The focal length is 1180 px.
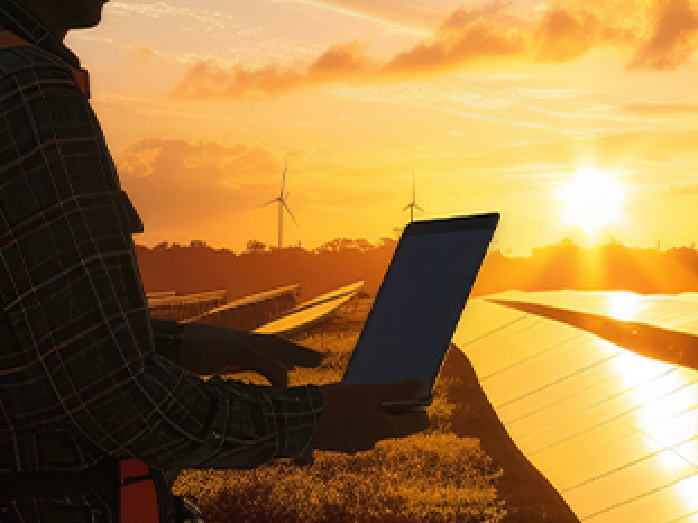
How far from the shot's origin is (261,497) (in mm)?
20150

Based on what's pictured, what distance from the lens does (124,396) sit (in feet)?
8.01

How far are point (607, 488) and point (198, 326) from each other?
13744mm

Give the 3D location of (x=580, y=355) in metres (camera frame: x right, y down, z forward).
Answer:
(5.46, 2.21, 27.82)

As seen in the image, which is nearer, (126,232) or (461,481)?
(126,232)

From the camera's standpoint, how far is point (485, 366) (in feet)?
106

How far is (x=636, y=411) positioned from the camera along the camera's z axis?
65.5 ft

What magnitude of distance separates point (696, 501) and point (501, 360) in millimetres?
18257

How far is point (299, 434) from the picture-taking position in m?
2.67

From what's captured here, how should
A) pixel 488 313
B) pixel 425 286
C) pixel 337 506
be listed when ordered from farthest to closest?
pixel 488 313, pixel 337 506, pixel 425 286

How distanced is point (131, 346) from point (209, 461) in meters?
0.34

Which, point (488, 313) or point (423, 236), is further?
point (488, 313)

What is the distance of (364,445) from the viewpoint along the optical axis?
8.96ft

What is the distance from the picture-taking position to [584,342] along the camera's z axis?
30.0 m

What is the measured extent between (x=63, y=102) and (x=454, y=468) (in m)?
22.1

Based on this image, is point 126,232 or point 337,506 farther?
point 337,506

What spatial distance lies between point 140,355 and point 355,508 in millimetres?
17491

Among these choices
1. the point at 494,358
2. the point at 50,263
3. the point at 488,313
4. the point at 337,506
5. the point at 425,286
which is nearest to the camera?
the point at 50,263

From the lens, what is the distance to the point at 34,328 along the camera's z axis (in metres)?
2.44

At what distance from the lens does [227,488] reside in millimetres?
20768

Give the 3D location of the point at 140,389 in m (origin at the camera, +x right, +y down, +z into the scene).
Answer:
(-0.42, 0.26, 2.45)

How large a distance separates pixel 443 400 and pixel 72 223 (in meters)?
31.7

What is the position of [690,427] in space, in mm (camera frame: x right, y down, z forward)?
(5069, 2455, 17537)
